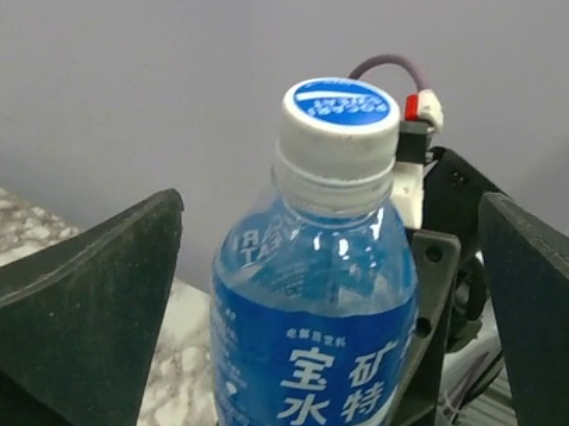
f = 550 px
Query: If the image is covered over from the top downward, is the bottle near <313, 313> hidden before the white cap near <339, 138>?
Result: no
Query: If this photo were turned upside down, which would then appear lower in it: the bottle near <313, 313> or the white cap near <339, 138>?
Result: the white cap
